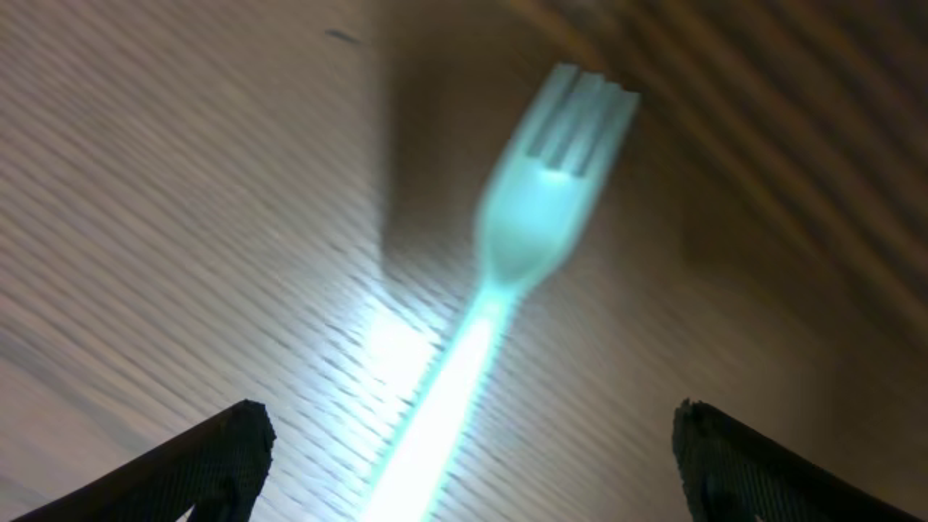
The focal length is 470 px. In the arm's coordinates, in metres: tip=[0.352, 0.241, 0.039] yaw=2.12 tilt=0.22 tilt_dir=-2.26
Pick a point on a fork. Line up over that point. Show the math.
Fork: pixel (553, 168)
Spot straight below the gripper: (477, 336)
Error right in the image ≈ 0.020 m
Error up in the image ≈ 0.050 m
Image right, in the arm's axes = (cos(yaw), sin(yaw)) = (cos(2.12), sin(2.12)) = (-0.522, 0.853)
Image up, in the arm's axes = (-sin(yaw), cos(yaw)) = (-0.853, -0.522)
Move = error right × image right + error up × image up = 0.020 × (-0.522, 0.853) + 0.050 × (-0.853, -0.522) = (-0.053, -0.009) m
Target = tip + move = (0.352, 0.241) + (-0.053, -0.009) = (0.299, 0.232) m
Length of the move = √((-0.053)² + (-0.009)²) = 0.054 m
Lined up before moving (within 0.02 m)? 0.054 ≥ 0.02, so no
